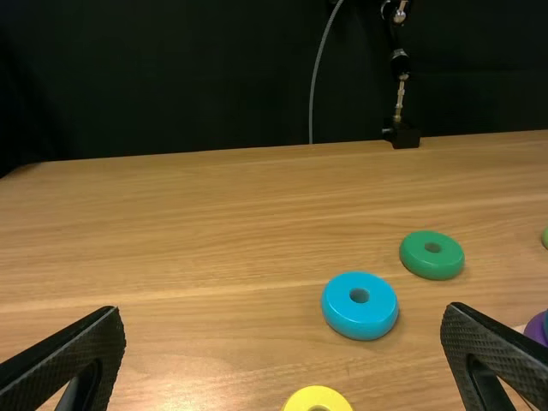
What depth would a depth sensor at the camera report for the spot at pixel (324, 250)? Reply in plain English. The distance from the camera to the spot at pixel (324, 250) comes out to 353 mm.
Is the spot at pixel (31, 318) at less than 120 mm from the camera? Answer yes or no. no
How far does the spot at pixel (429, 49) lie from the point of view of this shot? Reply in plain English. The camera is separated from the spot at pixel (429, 49) by 652 mm.
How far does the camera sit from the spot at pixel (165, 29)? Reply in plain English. The distance between the lens and the spot at pixel (165, 29) is 586 mm.
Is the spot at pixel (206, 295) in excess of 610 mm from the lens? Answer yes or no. no
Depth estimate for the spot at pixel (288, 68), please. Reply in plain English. The spot at pixel (288, 68) lies at roughly 636 mm from the camera.
